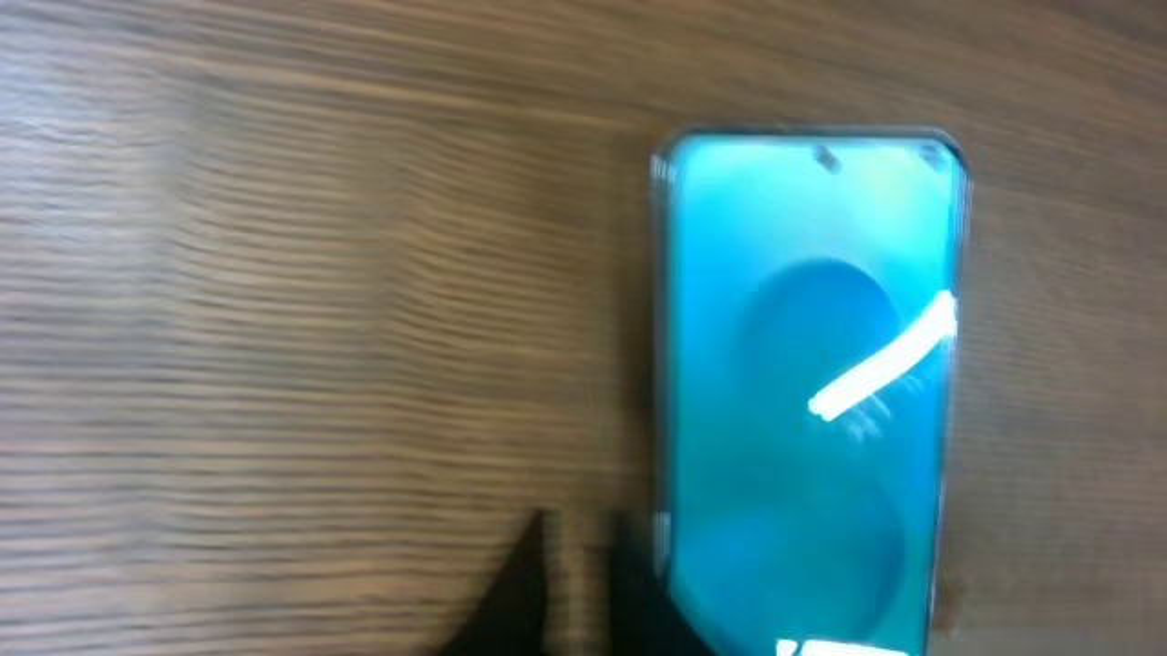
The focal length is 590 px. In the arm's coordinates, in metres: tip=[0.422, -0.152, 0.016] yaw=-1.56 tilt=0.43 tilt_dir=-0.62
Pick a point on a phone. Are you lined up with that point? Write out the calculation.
Phone: at (812, 215)
Where the gripper would land: (544, 478)
Error right in the image ≈ 0.053 m
Error up in the image ≈ 0.054 m
Image right, in the arm's axes = (cos(yaw), sin(yaw)) = (cos(-1.56), sin(-1.56)) = (0.011, -1.000)
Image up, in the arm's axes = (-sin(yaw), cos(yaw)) = (1.000, 0.011)
Move = error right × image right + error up × image up = 0.053 × (0.011, -1.000) + 0.054 × (1.000, 0.011) = (0.055, -0.052) m
New position = tip + move = (0.422, -0.152) + (0.055, -0.052) = (0.477, -0.204) m
Distance to move = √(0.055² + (-0.052)²) = 0.076 m
Lined up (within 0.02 m)? 0.076 ≥ 0.02, so no
